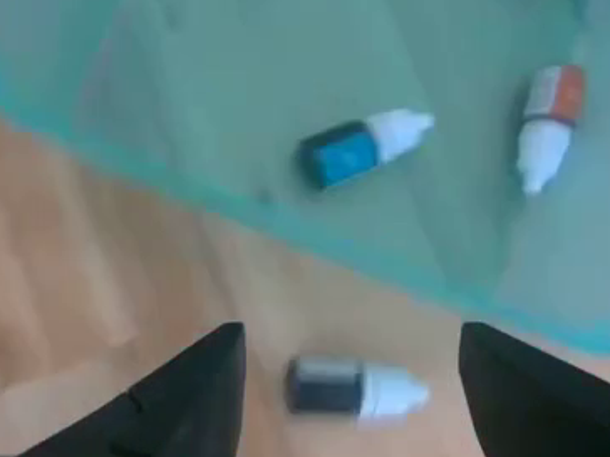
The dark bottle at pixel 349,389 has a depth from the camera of 174 millimeters.
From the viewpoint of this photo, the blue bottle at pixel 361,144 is 184 millimeters away.
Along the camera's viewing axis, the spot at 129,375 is 180 millimeters out.
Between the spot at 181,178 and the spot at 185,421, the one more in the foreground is the spot at 185,421.
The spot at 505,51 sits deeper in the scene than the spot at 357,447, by 31 millimeters.
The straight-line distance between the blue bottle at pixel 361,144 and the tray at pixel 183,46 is 74 millimeters.
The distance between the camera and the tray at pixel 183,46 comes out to 197 millimeters.
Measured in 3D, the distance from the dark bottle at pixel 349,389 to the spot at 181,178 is 91 millimeters.
